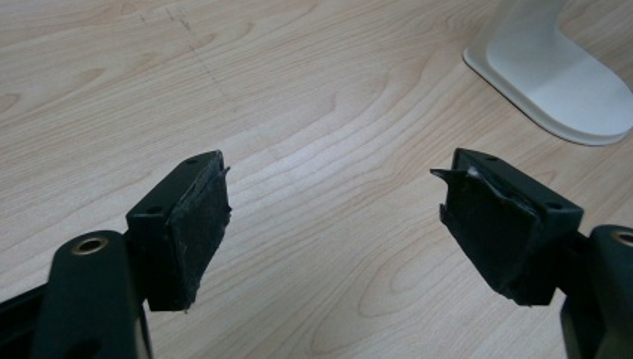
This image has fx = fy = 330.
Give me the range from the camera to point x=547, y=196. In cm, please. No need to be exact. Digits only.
7

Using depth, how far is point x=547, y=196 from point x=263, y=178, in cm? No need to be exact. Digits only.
15

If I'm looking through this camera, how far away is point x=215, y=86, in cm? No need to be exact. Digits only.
23

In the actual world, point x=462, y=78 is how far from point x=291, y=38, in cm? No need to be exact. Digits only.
14

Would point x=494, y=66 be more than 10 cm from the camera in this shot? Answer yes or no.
Yes.

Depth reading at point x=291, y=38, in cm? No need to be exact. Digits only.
26

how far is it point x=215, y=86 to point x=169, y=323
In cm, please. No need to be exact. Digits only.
15

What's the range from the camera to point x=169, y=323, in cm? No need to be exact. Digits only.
15

